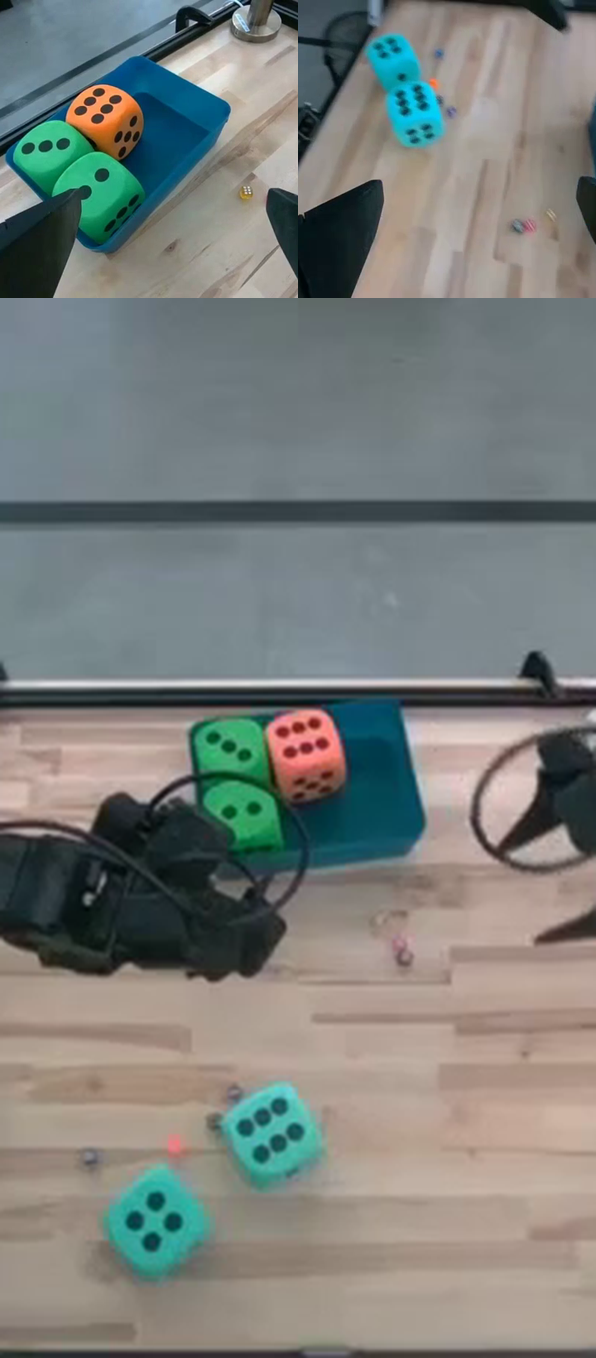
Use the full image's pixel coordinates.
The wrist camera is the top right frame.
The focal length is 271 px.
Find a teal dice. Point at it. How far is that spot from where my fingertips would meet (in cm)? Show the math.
Where the fingertips would meet: at (487, 193), depth ≈ 10.9 cm
Teal dice: at (415, 112), depth ≈ 41.8 cm
Forward = object depth - fingertip depth = 41.8 - 10.9 = 30.9 cm
Right of the fingertips ≈ -8.2 cm
Down from the fingertips ≈ -7.3 cm
Distance = sqrt(forward^2 + right^2 + down^2) = sqrt(30.9^2 + (-8.2)^2 + (-7.3)^2) = 32.8 cm
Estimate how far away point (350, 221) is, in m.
0.081
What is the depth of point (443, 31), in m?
0.624
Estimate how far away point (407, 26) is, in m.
0.642
